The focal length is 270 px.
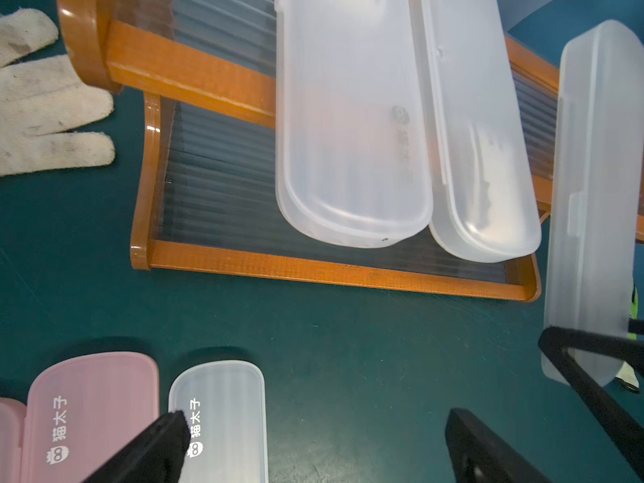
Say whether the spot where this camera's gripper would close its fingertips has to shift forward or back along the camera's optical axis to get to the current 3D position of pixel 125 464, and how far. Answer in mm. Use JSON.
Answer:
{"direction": "back", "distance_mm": 28}

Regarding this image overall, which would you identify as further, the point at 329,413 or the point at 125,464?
the point at 329,413

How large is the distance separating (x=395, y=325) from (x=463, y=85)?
226 mm

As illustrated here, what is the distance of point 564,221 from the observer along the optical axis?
175mm

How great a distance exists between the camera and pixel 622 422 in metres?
0.14

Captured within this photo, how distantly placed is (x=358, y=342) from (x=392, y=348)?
4.4 centimetres

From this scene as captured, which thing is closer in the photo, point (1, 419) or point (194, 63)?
point (194, 63)

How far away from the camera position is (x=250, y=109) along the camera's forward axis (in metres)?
0.12

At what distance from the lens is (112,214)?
0.22 m

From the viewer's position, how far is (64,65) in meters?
0.23

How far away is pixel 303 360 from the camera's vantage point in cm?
25.2

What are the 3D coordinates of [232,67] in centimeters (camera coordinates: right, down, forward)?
(-4.0, -7.0, 12.3)

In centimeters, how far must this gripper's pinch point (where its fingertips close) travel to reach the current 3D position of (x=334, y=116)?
11.0

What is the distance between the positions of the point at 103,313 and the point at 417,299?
1.027 ft

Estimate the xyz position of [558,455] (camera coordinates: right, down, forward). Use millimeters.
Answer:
(330, 278, 361)

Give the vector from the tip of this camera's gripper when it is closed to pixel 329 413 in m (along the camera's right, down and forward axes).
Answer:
(0.009, 0.096, 0.157)

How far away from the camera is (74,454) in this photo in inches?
6.45

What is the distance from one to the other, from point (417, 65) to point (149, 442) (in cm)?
18.6

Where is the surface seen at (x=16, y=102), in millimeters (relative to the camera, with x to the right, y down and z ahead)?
(-235, -100, 213)

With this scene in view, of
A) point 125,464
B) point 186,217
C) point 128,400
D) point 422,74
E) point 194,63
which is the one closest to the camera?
point 125,464

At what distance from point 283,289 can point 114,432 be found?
158 millimetres

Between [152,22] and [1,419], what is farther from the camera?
[1,419]

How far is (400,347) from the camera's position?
0.985 ft

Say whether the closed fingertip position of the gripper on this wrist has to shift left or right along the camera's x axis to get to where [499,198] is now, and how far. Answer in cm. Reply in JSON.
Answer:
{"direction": "right", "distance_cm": 9.7}

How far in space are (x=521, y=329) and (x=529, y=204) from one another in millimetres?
325

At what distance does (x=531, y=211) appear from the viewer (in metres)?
0.16

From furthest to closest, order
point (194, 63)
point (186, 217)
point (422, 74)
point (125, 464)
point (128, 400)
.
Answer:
1. point (186, 217)
2. point (128, 400)
3. point (422, 74)
4. point (194, 63)
5. point (125, 464)
